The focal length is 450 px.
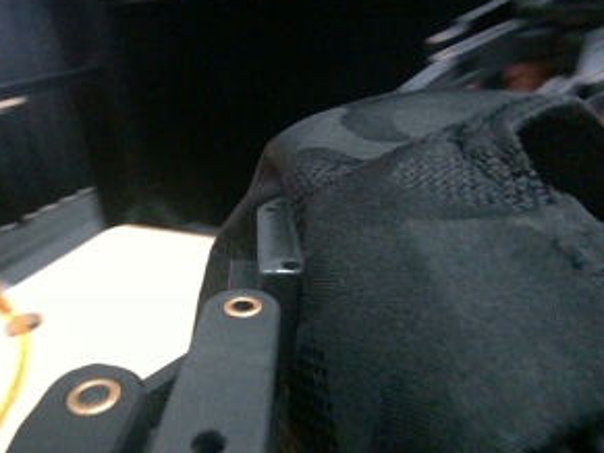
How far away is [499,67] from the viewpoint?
0.241 meters

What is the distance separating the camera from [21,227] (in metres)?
2.316

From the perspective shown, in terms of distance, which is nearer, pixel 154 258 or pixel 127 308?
pixel 127 308

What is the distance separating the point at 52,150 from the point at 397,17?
221.3cm

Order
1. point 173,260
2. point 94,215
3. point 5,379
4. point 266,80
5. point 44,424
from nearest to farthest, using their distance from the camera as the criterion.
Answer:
point 44,424 → point 5,379 → point 173,260 → point 266,80 → point 94,215

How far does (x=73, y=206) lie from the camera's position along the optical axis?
255.0 centimetres

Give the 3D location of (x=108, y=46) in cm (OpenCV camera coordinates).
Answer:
(-36.6, -34.0, 81.3)

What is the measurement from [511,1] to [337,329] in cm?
24.4

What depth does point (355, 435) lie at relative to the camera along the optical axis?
6.9 centimetres

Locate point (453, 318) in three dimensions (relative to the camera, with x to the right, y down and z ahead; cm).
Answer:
(2.1, 1.3, 6.7)

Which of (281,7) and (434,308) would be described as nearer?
(434,308)

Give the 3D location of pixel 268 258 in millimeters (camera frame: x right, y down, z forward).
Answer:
(-7, 6, 86)

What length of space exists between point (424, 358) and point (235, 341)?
0.088ft

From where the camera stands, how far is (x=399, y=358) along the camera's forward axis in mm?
68

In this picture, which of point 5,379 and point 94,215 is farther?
point 94,215

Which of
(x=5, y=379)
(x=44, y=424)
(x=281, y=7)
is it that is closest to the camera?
(x=44, y=424)

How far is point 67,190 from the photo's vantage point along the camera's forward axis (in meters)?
2.471

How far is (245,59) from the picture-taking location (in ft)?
2.851

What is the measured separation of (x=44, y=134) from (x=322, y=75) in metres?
2.031

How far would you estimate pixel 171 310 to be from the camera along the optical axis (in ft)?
1.655

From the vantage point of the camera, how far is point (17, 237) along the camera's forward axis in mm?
2208

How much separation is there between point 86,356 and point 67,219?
2264mm
